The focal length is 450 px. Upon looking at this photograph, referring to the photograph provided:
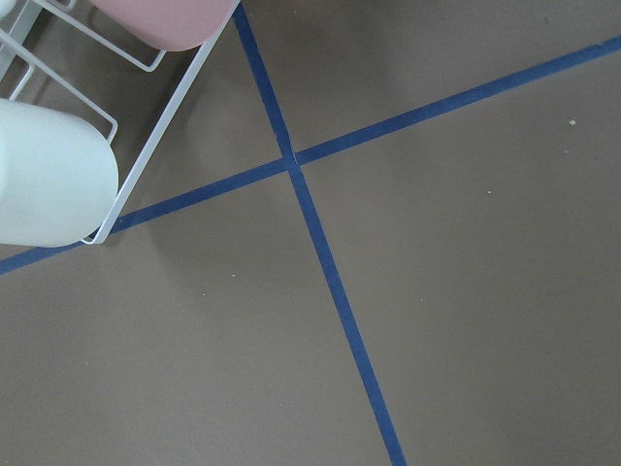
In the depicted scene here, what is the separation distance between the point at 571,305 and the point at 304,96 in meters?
0.244

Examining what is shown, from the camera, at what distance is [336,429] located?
0.329 m

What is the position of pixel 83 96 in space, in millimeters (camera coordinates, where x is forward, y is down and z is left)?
(332, -102, 167)

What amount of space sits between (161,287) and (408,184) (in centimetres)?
19.6

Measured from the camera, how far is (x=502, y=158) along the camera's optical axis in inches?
12.70

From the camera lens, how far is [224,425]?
0.333 meters

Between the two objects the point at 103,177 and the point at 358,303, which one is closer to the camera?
the point at 103,177

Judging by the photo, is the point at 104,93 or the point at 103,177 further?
the point at 104,93

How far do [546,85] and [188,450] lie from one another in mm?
371

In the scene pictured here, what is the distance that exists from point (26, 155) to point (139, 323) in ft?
0.590

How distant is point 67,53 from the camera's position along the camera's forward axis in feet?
1.094

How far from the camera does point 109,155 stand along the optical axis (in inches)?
9.66

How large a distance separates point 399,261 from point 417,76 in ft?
0.440

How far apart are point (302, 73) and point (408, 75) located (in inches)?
3.00

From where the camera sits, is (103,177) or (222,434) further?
(222,434)

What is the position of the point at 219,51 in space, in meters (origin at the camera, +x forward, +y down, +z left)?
(0.330, -0.134, 0.067)

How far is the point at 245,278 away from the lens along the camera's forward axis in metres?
0.331

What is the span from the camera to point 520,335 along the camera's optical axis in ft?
1.061

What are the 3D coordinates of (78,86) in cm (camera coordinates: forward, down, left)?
(33.4, -11.0, 17.2)

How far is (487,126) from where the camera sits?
323mm

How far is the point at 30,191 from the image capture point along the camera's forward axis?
0.189 meters
